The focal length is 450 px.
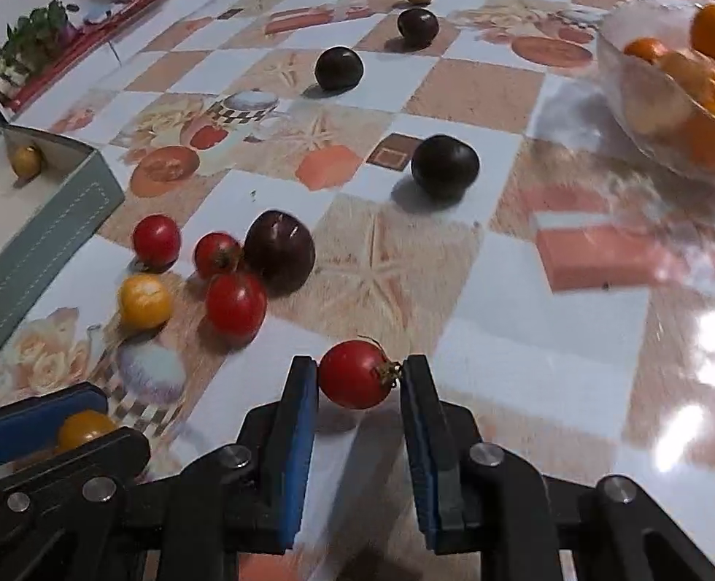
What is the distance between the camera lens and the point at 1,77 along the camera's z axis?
3.956 ft

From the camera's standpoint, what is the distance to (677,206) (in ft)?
0.483

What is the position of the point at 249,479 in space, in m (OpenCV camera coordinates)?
(-0.020, 0.036, 0.078)

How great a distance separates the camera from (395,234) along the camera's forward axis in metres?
0.169

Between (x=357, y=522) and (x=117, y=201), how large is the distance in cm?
20.4

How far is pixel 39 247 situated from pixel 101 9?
2080 millimetres

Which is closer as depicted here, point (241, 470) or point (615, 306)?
point (241, 470)

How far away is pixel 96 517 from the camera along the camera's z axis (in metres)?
0.060

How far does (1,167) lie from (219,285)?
32.0cm

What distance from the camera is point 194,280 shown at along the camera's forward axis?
178mm

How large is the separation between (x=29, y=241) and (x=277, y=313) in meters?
0.138

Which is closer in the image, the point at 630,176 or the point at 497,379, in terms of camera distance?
the point at 497,379

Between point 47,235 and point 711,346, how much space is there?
28.9 cm

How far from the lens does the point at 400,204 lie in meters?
0.177

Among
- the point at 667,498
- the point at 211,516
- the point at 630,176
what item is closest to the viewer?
the point at 211,516

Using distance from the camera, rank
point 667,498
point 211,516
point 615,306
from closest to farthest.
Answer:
1. point 211,516
2. point 667,498
3. point 615,306

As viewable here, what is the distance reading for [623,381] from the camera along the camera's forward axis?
0.390ft

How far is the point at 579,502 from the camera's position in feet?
0.228

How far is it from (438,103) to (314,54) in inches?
4.36

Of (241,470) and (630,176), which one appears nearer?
(241,470)

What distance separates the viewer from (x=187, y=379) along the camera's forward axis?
152 millimetres

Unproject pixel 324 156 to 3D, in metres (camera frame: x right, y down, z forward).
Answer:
(-0.016, -0.063, 0.204)

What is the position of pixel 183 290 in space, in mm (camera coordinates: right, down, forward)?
(-72, 1, 176)
